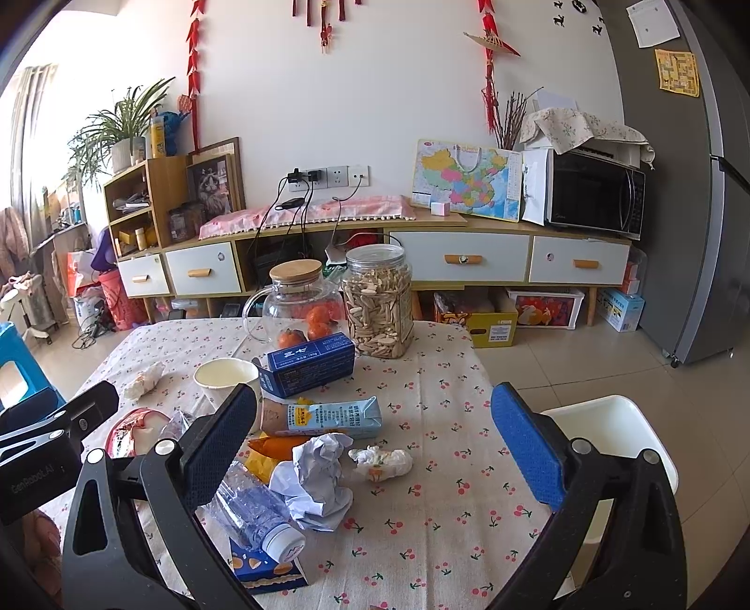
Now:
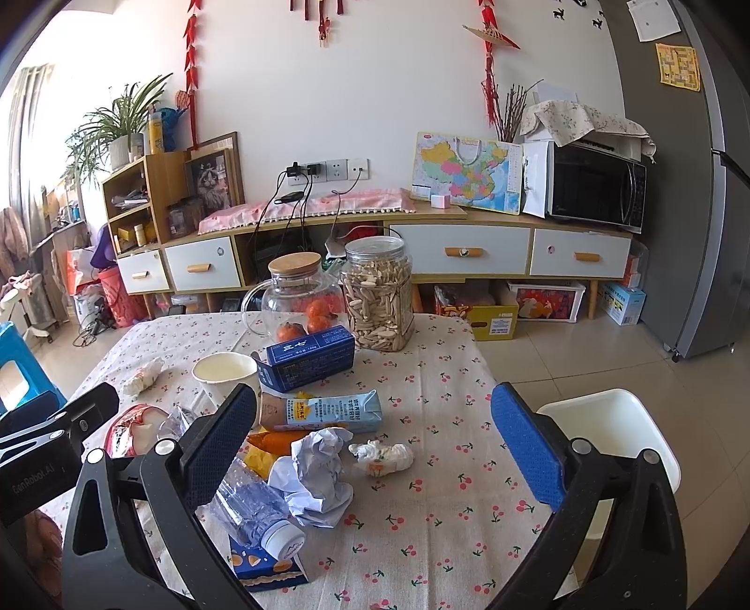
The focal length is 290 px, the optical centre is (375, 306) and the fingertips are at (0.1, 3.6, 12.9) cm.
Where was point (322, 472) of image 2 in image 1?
[322, 477]
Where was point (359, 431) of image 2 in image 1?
[359, 437]
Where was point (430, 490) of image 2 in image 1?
[428, 494]
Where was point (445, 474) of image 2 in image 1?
[443, 479]
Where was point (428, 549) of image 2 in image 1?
[426, 553]
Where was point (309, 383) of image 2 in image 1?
[309, 389]
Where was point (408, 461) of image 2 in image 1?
[407, 466]
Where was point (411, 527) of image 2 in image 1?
[410, 531]
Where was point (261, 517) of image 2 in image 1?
[262, 520]
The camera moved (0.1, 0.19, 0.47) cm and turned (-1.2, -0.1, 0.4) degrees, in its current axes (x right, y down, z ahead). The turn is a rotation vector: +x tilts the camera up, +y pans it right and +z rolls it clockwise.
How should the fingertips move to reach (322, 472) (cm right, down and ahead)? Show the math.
Same point in image 1: (322, 477)
Lens distortion: too large to triangulate
Depth by eye: about 19.6 cm
Right of the camera: about -4.1 cm
Down from the camera: about 12.9 cm
From the fingertips = (right, down, depth) - fingertips = (-4.1, 12.9, 19.6) - (0.1, 3.6, 12.9) = (-4.2, 9.3, 6.7) cm
Between the fingers? no
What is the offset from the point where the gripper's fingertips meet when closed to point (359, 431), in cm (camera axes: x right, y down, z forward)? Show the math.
Same point in image 1: (359, 437)
Lens distortion: small
With the camera's turn undone = (359, 437) rotated by (1.2, 0.1, -0.4) degrees = (361, 430)
Disparity in x = 361 - 359 = 2 px, too small to triangulate
Depth by eye: about 28.7 cm
Right of the camera: about -1.7 cm
Down from the camera: about 13.3 cm
From the fingertips = (right, down, depth) - fingertips = (-1.7, 13.3, 28.7) - (0.1, 3.6, 12.9) = (-1.8, 9.7, 15.8) cm
Between the fingers? no
